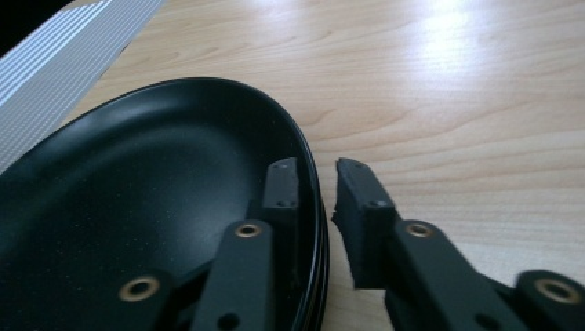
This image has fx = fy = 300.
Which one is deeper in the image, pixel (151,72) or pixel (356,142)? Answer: pixel (151,72)
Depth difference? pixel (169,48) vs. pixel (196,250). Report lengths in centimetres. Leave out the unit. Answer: 18.7
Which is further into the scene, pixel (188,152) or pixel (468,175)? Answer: pixel (188,152)
